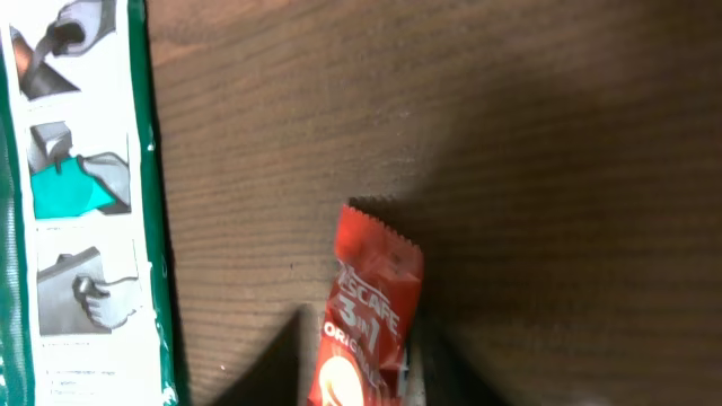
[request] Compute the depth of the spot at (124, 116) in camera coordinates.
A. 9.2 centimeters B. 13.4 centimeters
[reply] B
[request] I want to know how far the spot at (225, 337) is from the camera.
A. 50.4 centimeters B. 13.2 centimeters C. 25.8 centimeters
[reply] B
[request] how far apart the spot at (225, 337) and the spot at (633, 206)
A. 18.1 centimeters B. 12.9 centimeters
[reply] B
